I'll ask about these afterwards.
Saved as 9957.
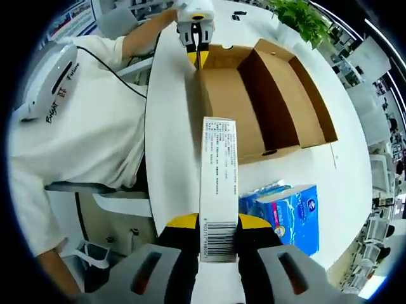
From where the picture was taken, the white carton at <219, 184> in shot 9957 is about 0.094 m away.
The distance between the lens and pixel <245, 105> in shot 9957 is 0.318 m.
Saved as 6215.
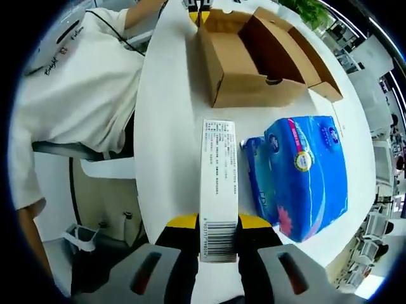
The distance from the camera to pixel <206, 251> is 0.078 m.
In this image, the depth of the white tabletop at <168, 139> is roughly 0.208 m.
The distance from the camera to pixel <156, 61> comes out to 0.231 m.
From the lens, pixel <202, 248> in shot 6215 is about 0.079 m away.
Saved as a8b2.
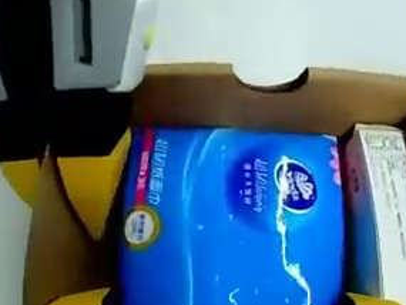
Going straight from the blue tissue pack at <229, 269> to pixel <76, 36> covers 0.094 m.
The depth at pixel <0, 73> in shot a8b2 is 0.082 m.
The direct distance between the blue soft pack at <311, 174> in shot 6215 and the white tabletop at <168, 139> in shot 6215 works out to 0.203 m.
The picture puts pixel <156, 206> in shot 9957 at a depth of 0.239 m.
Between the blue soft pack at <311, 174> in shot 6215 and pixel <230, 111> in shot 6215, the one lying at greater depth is pixel <230, 111> in shot 6215.
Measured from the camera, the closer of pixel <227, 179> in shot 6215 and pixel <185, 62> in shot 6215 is pixel <227, 179> in shot 6215.
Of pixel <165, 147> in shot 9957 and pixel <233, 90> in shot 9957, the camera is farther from pixel <233, 90> in shot 9957.
